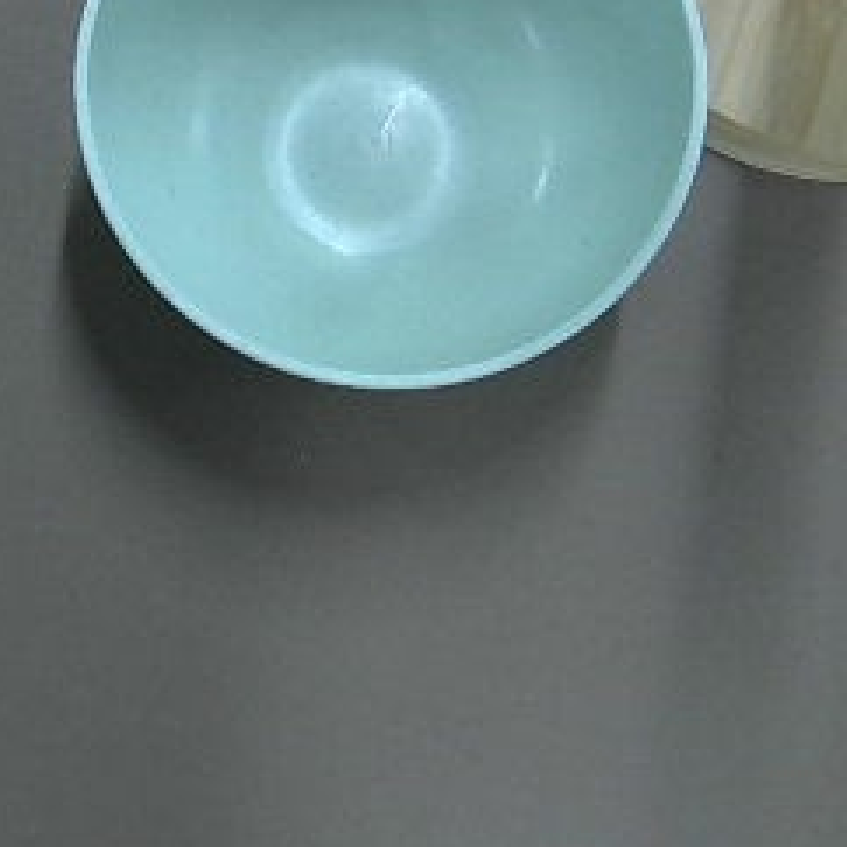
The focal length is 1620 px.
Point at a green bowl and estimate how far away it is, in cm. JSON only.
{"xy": [393, 68], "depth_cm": 39.6}
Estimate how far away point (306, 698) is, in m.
0.382
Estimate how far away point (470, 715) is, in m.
0.380
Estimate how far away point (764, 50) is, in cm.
39.2
